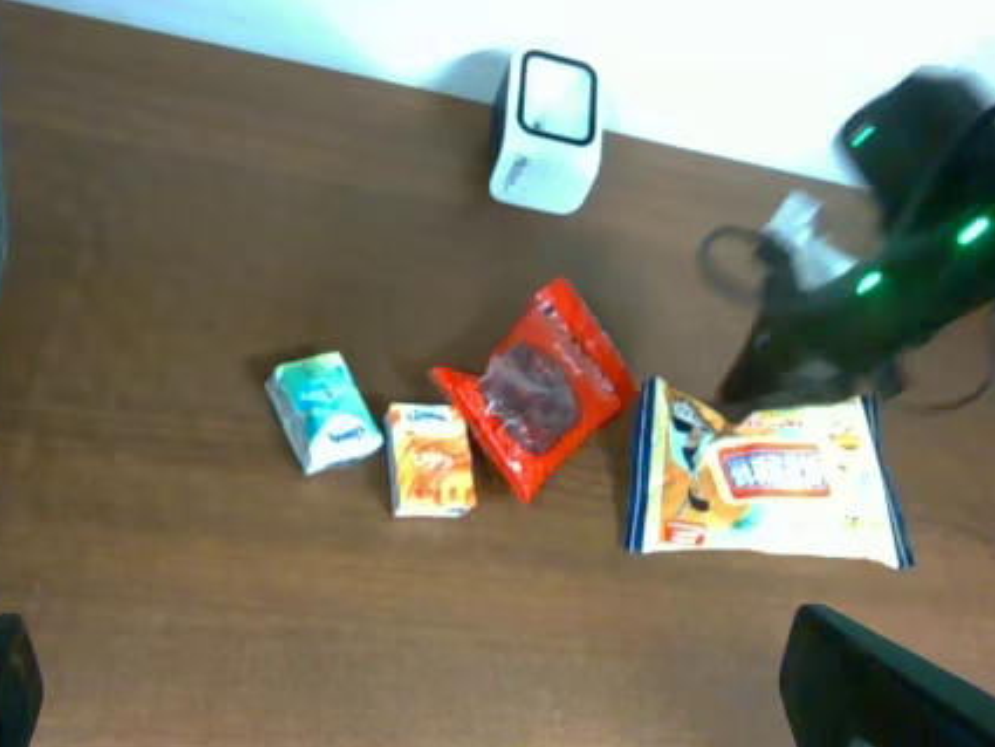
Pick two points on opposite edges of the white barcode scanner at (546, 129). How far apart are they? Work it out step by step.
Physical size ≈ 13.3 cm
Opposite edges: (544, 209), (549, 54)
Apparent size = sqrt((549 - 544)^2 + (209 - 54)^2) = 155 px
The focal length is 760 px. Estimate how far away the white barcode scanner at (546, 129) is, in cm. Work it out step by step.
Distance = focal length * physical size / apparent size = 760 * 13.3 / 155 = 65.2 cm
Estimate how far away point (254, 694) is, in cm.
42.8
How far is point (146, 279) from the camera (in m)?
0.546
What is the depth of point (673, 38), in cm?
70.1
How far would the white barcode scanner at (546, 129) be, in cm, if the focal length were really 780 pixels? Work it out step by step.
Distance = focal length * physical size / apparent size = 780 * 13.3 / 155 = 66.9 cm
